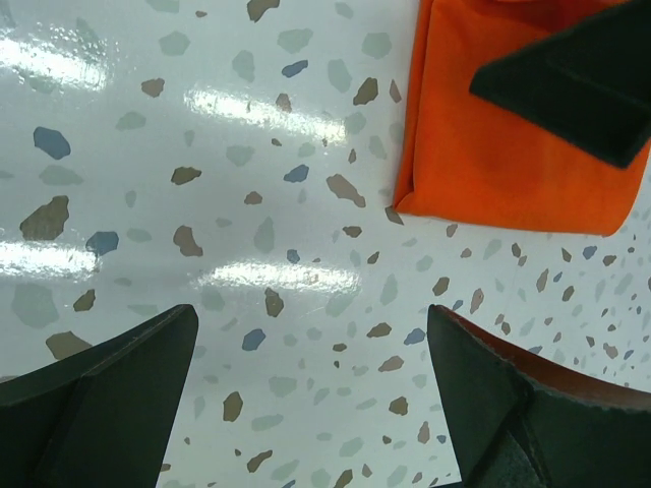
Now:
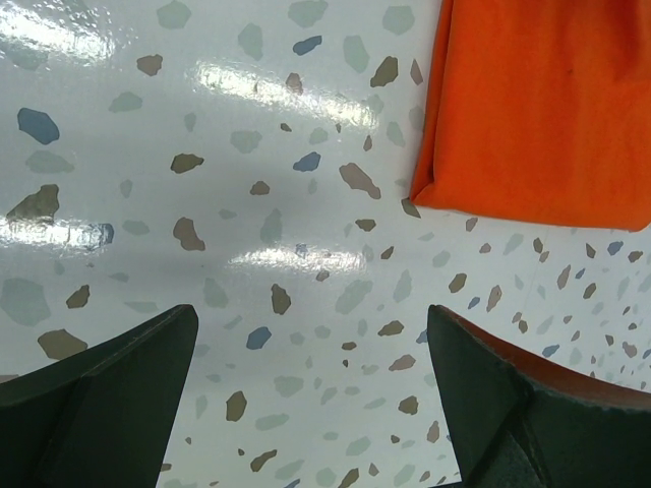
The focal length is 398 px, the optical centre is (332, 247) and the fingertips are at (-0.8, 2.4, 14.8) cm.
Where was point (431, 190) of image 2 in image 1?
[411, 199]
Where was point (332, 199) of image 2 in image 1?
[320, 208]
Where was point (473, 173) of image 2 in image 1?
[450, 182]
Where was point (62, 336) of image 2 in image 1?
[69, 337]
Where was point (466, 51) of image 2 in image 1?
[441, 72]
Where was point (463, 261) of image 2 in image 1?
[445, 266]
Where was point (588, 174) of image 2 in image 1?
[559, 182]
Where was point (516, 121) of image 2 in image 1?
[489, 134]
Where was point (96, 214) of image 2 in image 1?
[102, 222]
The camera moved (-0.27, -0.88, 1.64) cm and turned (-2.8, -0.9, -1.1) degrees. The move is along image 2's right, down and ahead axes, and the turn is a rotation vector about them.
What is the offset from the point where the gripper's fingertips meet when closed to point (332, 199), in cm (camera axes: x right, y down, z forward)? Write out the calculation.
In image 1: (320, 208)
Lens distortion: small
With the camera's turn undone = (320, 208) rotated by (2.8, 0.9, 1.1) degrees = (327, 188)
Parallax in y = 188 − 199 = -11 px
Pixels from centre = 188 − 247 = -59 px
Depth = (focal length × move down − pixels from centre × move ahead) / parallax = (398 × (-0.88) − (-59) × 1.64) / (-11) = (-350.24 − (-96.76)) / (-11) = -253.48 / (-11) = 23.0 cm
Right of the camera = (x − centre x) × depth / focal length = (332 − 332) × 23.0 / 398 = 0.0 cm
Down from the camera = (y − centre y) × depth / focal length = (199 − 247) × 23.0 / 398 = -2.8 cm
Offset = (right, down, depth) − fingertips = (0.0, -2.8, 23.0) − (-0.8, 2.4, 14.8) = (0.8, -5.2, 8.2) cm
Would the fingertips close on that exact spot? no
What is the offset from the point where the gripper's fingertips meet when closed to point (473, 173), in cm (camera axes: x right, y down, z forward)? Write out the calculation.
In image 1: (450, 182)
Lens distortion: small
With the camera's turn undone = (450, 182) rotated by (2.8, 0.9, 1.1) degrees = (459, 164)
Parallax in x = 459 − 473 = -14 px
Pixels from centre = 459 − 332 = 127 px
Depth = (focal length × move right − pixels from centre × move ahead) / parallax = (398 × (-0.27) − 127 × 1.64) / (-14) = (-107.46 − 208.28) / (-14) = -315.74 / (-14) = 22.6 cm
Right of the camera = (x − centre x) × depth / focal length = (473 − 332) × 22.6 / 398 = 8.0 cm
Down from the camera = (y − centre y) × depth / focal length = (173 − 247) × 22.6 / 398 = -4.2 cm
Offset = (right, down, depth) − fingertips = (8.0, -4.2, 22.6) − (-0.8, 2.4, 14.8) = (8.8, -6.6, 7.8) cm
Would the fingertips close on that exact spot? no
